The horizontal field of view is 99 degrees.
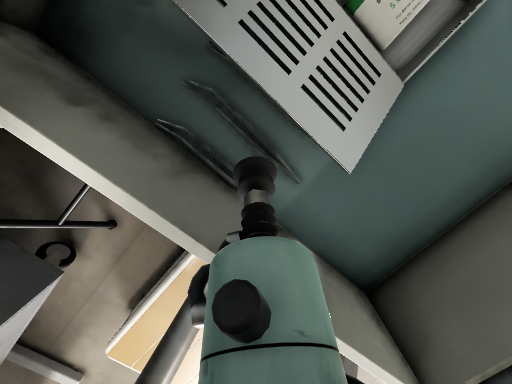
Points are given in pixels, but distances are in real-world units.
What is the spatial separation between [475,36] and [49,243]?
103.3cm

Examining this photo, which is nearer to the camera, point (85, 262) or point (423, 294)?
point (423, 294)

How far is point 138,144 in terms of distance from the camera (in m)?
0.171

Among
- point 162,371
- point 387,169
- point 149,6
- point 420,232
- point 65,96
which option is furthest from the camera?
point 162,371

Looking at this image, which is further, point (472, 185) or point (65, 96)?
point (472, 185)

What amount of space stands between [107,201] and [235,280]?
79.2cm

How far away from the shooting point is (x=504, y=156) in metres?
0.231

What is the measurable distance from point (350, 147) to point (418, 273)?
199 millimetres

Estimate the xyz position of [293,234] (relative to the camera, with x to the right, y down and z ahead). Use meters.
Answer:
(0.044, 0.050, 0.261)

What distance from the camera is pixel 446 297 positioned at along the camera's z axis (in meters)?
0.220

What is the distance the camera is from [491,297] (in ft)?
0.638

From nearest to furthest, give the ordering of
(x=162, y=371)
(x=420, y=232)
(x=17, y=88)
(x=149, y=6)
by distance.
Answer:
(x=17, y=88)
(x=149, y=6)
(x=420, y=232)
(x=162, y=371)

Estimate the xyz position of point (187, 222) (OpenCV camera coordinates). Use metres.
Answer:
(-0.043, 0.019, 0.138)

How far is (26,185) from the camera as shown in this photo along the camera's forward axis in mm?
676

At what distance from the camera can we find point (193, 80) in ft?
0.675

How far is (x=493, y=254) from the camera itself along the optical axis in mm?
213

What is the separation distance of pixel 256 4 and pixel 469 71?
8.16 inches

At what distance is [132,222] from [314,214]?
26.28 inches

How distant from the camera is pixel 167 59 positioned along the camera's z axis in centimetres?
20.0

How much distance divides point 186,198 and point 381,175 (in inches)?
7.97

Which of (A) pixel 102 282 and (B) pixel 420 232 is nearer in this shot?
(B) pixel 420 232

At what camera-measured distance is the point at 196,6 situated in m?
0.128

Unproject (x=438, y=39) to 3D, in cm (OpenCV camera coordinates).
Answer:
(15.1, -12.6, 18.3)
